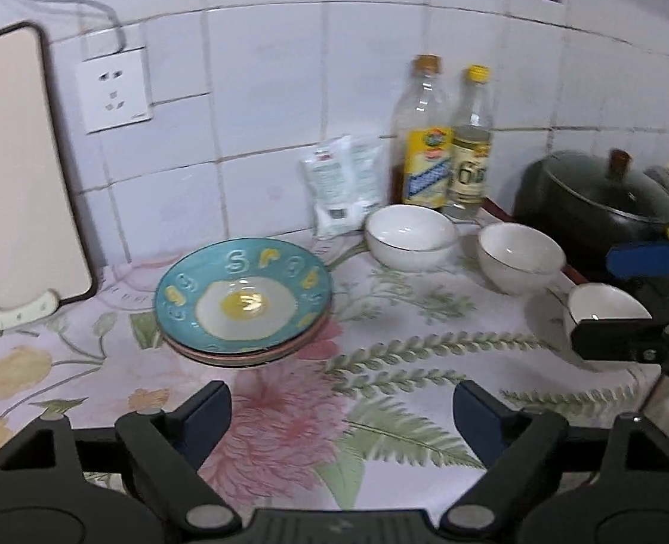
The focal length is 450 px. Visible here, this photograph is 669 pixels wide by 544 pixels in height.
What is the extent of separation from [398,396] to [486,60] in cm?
53.0

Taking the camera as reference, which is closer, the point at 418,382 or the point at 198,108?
the point at 418,382

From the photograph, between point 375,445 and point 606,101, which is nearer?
point 375,445

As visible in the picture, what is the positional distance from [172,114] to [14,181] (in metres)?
0.218

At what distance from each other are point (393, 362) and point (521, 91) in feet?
1.738

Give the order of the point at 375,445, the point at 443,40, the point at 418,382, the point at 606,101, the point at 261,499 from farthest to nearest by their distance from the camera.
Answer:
1. the point at 606,101
2. the point at 443,40
3. the point at 418,382
4. the point at 375,445
5. the point at 261,499

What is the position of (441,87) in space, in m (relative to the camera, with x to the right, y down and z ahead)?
(0.160, -0.280, 0.623)

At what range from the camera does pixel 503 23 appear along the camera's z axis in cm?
59.3

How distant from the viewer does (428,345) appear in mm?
480

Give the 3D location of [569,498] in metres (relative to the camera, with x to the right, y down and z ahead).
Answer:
(0.038, 0.036, 0.059)

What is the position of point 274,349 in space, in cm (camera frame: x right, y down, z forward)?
(-5.7, 7.2, 41.4)

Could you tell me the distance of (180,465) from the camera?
0.244 feet

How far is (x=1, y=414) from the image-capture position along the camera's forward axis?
0.374 metres

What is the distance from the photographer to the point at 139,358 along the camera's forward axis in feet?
1.500

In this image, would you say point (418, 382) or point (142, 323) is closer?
point (418, 382)

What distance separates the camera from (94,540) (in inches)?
1.93

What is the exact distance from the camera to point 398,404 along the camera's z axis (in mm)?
416

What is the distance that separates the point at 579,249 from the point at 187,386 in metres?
0.580

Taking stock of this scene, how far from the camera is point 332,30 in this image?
20.58 inches

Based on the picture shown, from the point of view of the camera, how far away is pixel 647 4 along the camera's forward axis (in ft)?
2.128

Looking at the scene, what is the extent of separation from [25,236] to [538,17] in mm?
831

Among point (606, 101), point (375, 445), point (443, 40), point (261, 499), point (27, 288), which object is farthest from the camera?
point (606, 101)

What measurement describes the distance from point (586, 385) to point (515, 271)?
159 mm
